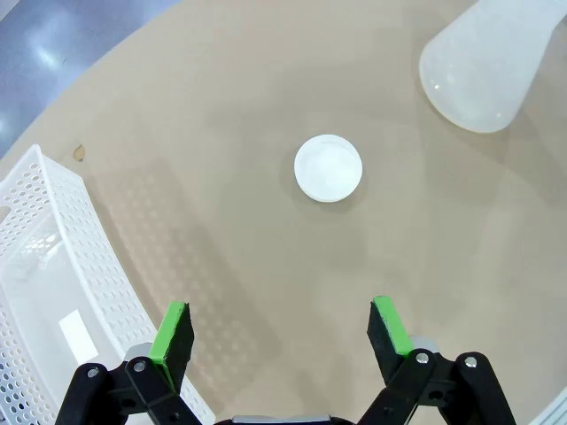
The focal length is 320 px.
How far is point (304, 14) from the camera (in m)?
0.278
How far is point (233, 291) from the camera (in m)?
0.249
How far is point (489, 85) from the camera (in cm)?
20.2
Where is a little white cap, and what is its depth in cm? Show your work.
Position in the image: (327, 167)
Endpoints: (294, 168), (361, 168)
Size in the image = 361 - 294 = 67 px
Physical size ≈ 5.4 cm
Depth = focal length × physical size / size in the image = 320 × 5.4 / 67 = 25.8 cm
